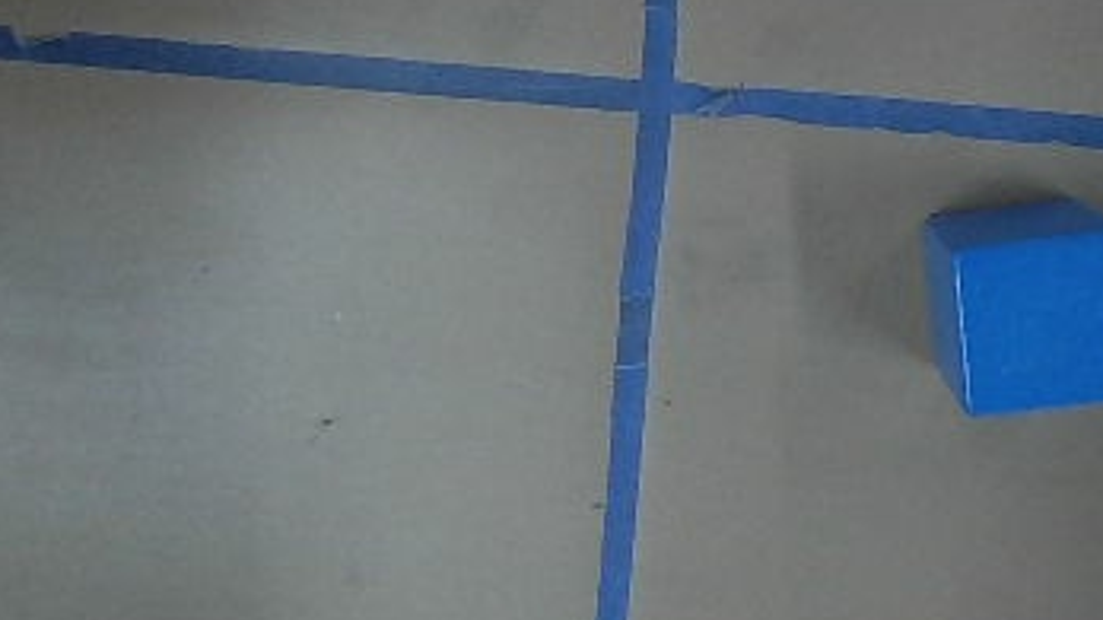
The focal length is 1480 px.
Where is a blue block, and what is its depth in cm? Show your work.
Location: (1031, 284)
Opposite edges: (1022, 209), (1044, 405)
Size in the image = sqrt((1044 - 1022)^2 + (405 - 209)^2) = 197 px
Physical size: about 5.7 cm
Distance = focal length * physical size / size in the image = 1480 * 5.7 / 197 = 42.8 cm
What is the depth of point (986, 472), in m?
0.465
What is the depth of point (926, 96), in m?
0.443
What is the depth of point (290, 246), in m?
0.446
